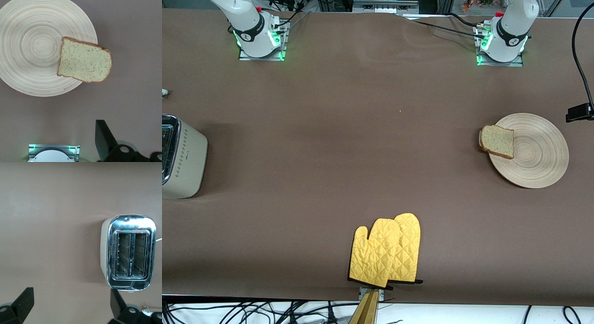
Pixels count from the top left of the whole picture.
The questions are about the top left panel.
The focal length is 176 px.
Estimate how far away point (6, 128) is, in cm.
63.0
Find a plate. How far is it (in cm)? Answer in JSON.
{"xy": [29, 46], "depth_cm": 50.5}
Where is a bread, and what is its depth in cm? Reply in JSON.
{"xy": [86, 61], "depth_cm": 47.9}
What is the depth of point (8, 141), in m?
0.65
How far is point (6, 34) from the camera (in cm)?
48.3
